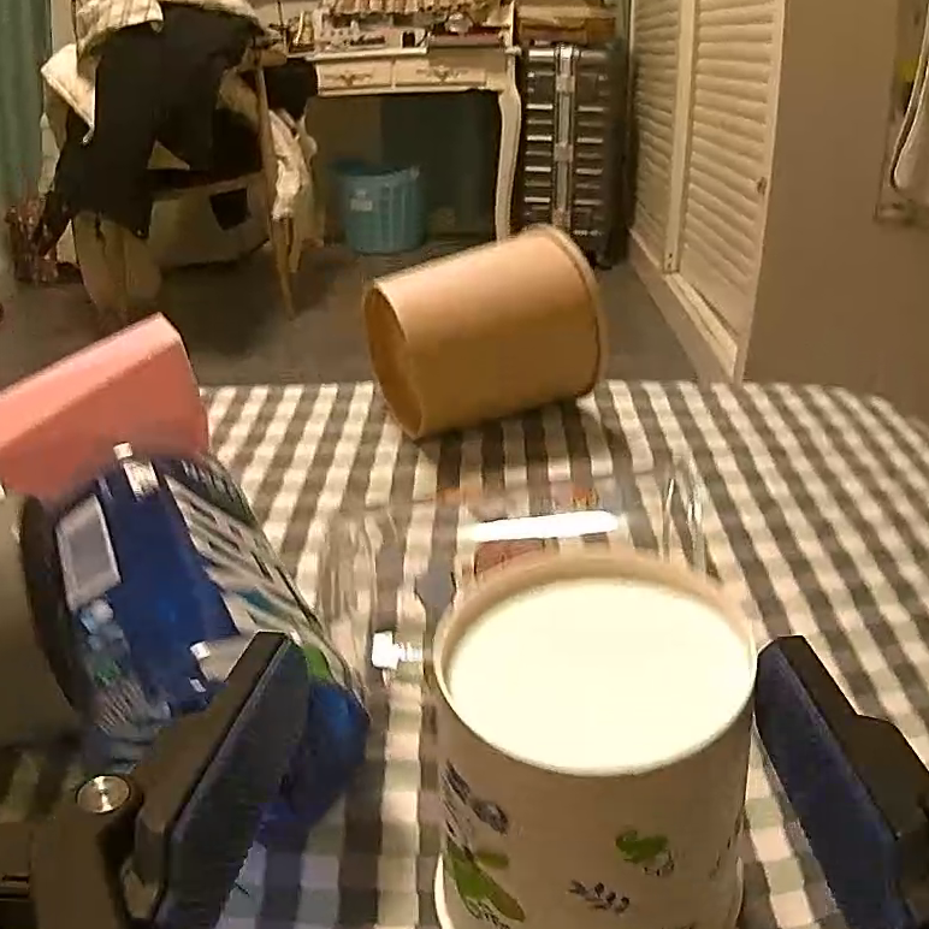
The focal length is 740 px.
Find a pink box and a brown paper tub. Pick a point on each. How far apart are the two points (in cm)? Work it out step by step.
Pink box: at (51, 429), depth ~ 25.4 cm
Brown paper tub: at (492, 331), depth ~ 30.7 cm
Gap across the image ~ 18.2 cm
Depth gap = 30.7 - 25.4 = 5.3 cm
Distance = sqrt(gap across the image**2 + depth gap**2) = sqrt(18.2**2 + 5.3**2) = 19.0 cm
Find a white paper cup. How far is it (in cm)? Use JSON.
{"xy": [586, 679], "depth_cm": 11.7}
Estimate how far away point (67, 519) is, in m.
0.170
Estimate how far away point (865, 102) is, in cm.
101.8
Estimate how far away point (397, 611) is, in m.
0.239
